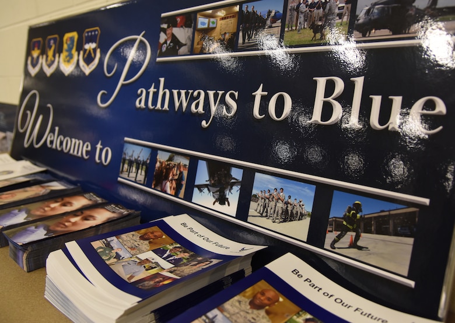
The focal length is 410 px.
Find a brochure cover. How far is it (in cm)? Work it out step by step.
Pixel: (148, 267)
Opposite edges: (53, 283), (262, 246)
Size in the image = sqrt((262 - 53)^2 + (283 - 246)^2) = 212 px
Physical size ≈ 19.0 cm
Distance = focal length * physical size / size in the image = 410 * 19.0 / 212 = 36.7 cm
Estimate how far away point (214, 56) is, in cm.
46.1
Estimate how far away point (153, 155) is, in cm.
51.6
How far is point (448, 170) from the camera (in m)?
0.327
